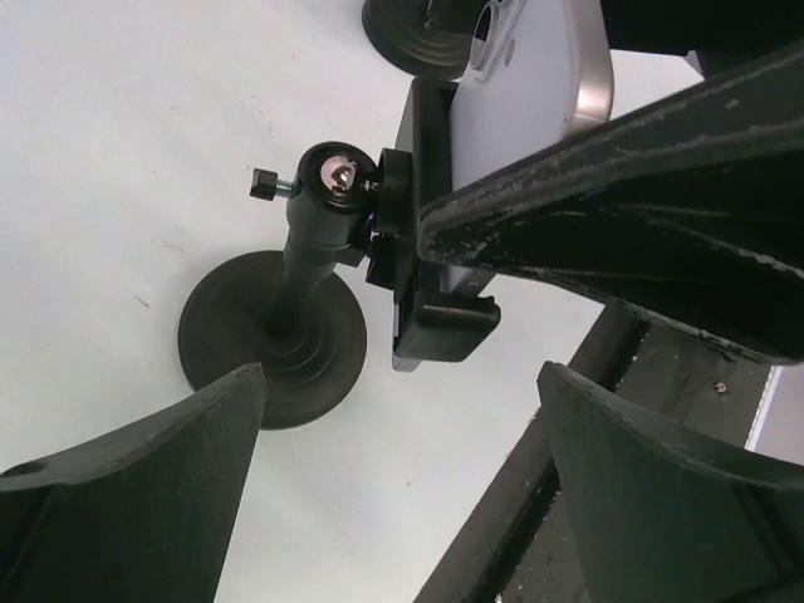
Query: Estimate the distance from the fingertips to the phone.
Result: about 86 millimetres
